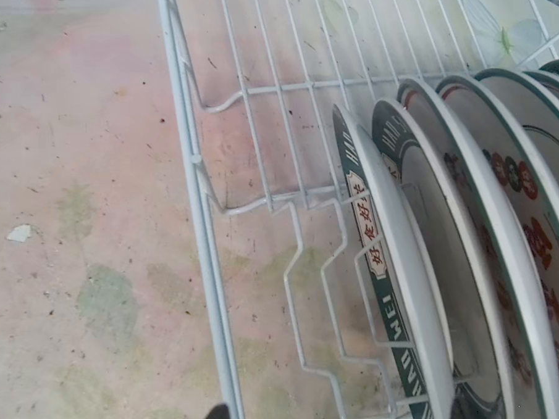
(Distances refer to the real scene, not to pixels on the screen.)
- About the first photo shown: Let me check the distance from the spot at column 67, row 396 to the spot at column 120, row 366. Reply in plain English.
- Estimated: 0.028 meters.
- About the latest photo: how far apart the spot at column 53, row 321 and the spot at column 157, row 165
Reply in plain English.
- 0.106 meters or so.
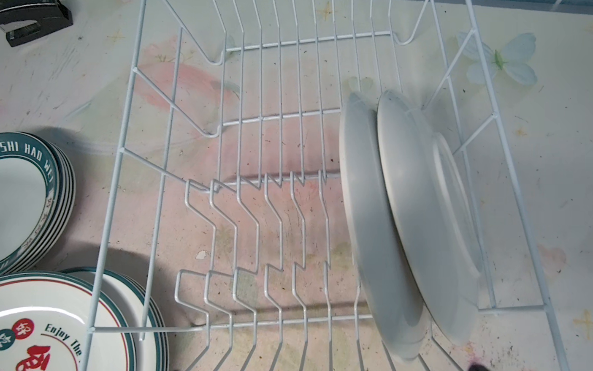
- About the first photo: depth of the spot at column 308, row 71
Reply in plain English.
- 0.347 meters from the camera.
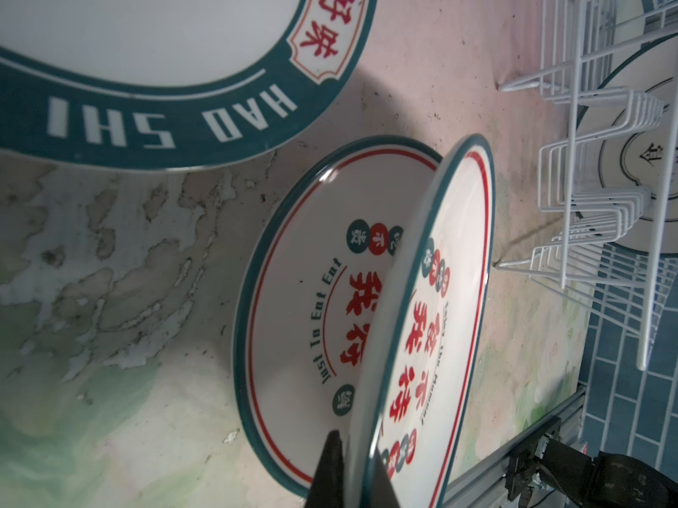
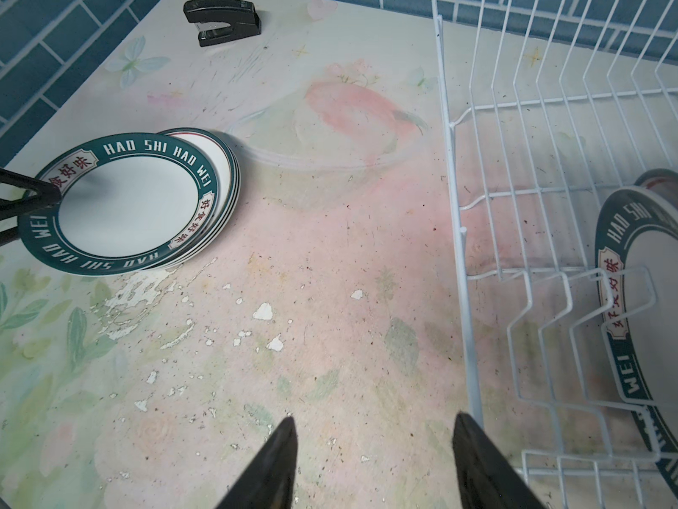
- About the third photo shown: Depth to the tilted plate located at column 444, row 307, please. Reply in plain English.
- It's about 0.163 meters away.
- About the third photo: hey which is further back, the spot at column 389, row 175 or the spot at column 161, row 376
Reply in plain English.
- The spot at column 389, row 175 lies farther out.
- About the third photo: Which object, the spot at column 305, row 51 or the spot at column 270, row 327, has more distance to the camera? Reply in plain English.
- The spot at column 270, row 327 is farther.
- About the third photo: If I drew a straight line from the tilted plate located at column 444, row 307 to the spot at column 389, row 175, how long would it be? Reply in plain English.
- Somewhere around 0.080 meters.
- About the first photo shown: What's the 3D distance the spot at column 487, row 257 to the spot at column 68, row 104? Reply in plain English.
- Estimated: 0.278 meters.
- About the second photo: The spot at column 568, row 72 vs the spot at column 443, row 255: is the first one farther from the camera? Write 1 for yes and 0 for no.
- 1
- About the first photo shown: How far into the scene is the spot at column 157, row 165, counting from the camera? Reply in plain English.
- About 0.301 meters from the camera.
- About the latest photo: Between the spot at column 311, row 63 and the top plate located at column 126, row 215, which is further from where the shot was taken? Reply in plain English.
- The spot at column 311, row 63 is deeper.
